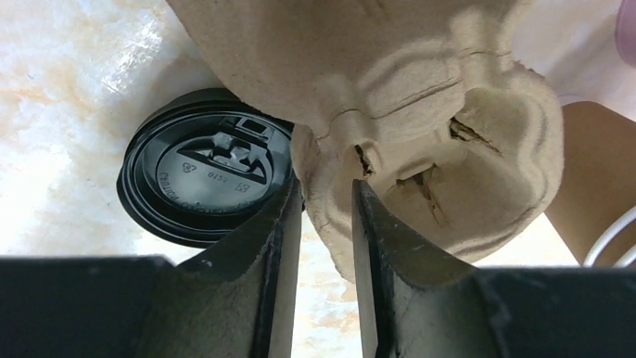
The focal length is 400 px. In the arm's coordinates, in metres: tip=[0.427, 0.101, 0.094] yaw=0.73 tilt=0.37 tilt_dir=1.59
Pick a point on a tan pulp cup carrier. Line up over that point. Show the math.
Tan pulp cup carrier: at (371, 53)
Where the gripper would land: (325, 188)
Offset right in the picture ~ 0.016 m
Offset up in the picture ~ 0.050 m
Picture right, in the arm's axes = (cos(yaw), sin(yaw)) = (cos(0.73), sin(0.73)) = (0.745, 0.667)
Picture up, in the arm's axes = (-sin(yaw), cos(yaw)) = (-0.667, 0.745)
Move = offset right * picture right + offset up * picture up = 0.016 * (0.745, 0.667) + 0.050 * (-0.667, 0.745) = (-0.021, 0.048) m
Goal = tip + move = (0.427, 0.101) + (-0.021, 0.048) = (0.406, 0.149) m
Distance to move = sqrt((-0.021)**2 + 0.048**2) = 0.052 m
Lined up before moving (within 0.02 m)? 0.052 >= 0.02, so no
